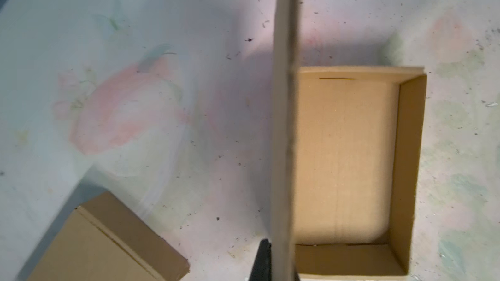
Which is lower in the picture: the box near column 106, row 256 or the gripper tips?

The box near column 106, row 256.

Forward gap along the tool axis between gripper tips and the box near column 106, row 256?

Around 0.099 metres.

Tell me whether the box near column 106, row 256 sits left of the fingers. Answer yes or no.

Yes.

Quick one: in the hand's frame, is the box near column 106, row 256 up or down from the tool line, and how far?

0.152 metres down.

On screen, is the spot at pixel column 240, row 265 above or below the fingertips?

Below.

